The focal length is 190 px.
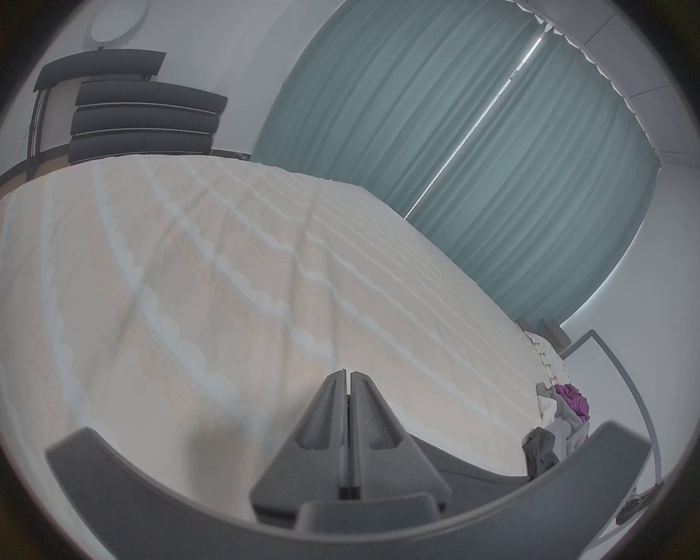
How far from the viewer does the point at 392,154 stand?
1203mm

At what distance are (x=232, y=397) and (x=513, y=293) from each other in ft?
5.776

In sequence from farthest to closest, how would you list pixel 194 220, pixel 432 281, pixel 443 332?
pixel 432 281
pixel 443 332
pixel 194 220

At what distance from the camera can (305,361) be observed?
138 millimetres

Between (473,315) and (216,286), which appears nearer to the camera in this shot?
(216,286)

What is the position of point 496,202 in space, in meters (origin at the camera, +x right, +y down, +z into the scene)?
(1.008, -0.535, 1.042)

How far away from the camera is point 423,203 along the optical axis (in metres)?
1.239

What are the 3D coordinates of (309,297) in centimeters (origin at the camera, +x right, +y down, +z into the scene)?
(-4.1, 1.7, 19.1)

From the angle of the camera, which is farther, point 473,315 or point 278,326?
point 473,315

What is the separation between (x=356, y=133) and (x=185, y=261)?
1578 millimetres

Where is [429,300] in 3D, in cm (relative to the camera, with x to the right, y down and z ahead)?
(16.5, 4.1, 37.5)

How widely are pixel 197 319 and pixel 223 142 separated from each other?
2.076 metres

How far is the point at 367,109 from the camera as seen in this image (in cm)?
113.4

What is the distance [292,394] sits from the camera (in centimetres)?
11.5

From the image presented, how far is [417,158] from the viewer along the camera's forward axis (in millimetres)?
1146

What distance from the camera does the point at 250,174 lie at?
342mm

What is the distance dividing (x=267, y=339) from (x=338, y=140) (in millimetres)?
1650

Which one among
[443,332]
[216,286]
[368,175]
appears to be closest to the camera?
[216,286]

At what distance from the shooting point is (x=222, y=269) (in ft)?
0.511

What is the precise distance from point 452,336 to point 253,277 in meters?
0.338

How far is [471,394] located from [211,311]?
33.8cm

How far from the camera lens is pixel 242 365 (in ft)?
0.362

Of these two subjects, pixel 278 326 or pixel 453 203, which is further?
pixel 453 203
